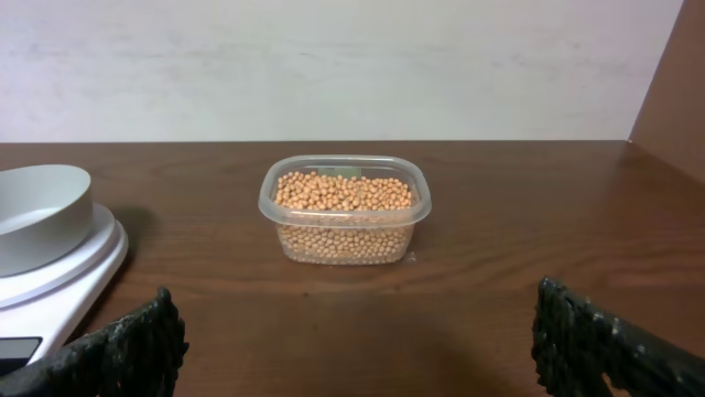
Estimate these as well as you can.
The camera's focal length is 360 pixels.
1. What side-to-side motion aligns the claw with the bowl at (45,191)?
left by 27.8cm
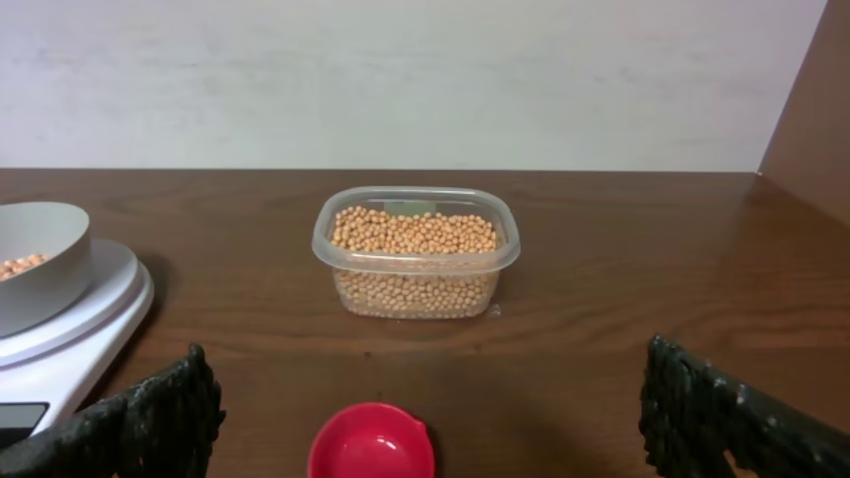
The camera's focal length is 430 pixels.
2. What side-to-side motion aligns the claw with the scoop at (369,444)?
left by 2.9cm
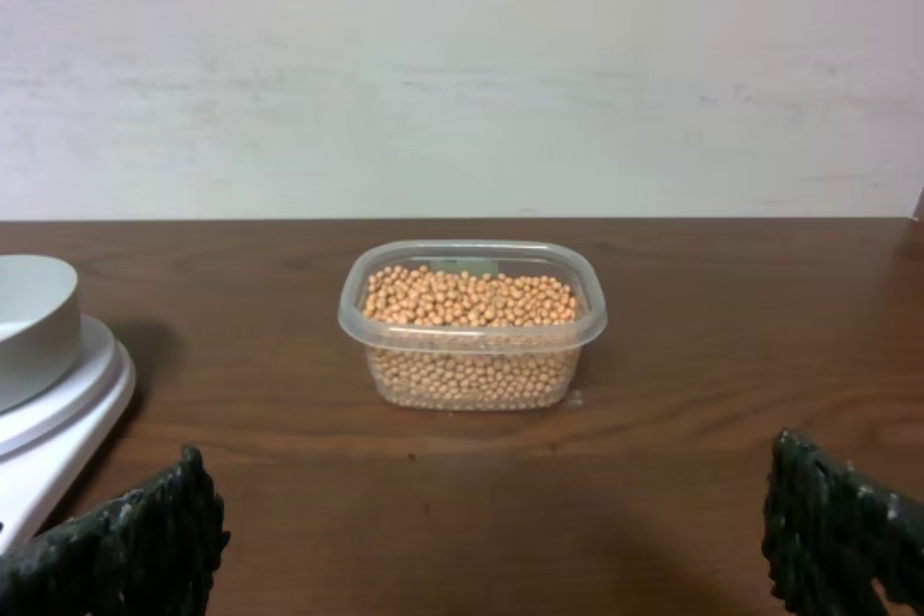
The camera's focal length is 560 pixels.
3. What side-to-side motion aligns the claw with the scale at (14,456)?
left by 23.5cm
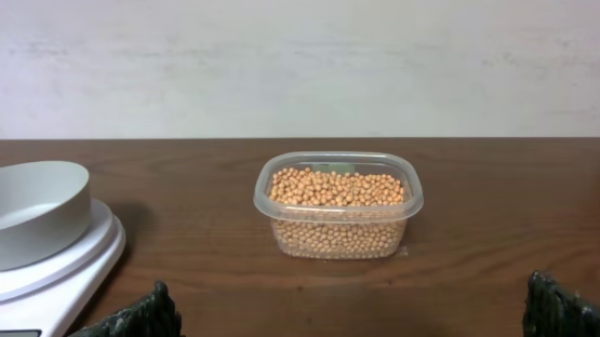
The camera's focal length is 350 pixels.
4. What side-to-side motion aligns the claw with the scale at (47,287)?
left by 23.6cm
